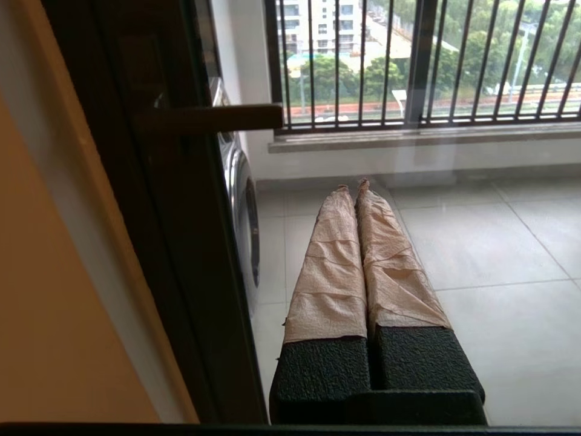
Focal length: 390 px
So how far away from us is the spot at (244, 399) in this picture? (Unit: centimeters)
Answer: 46.3
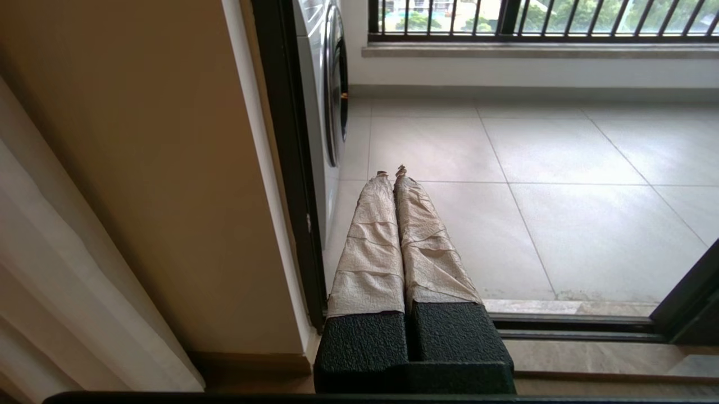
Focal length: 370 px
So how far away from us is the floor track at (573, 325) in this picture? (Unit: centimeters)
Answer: 101.1
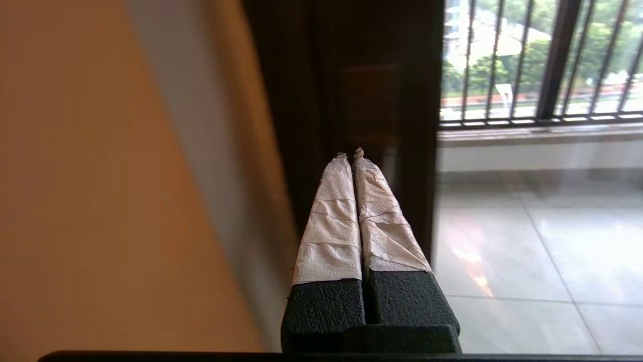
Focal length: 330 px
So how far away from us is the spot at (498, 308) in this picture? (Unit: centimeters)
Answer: 138.7
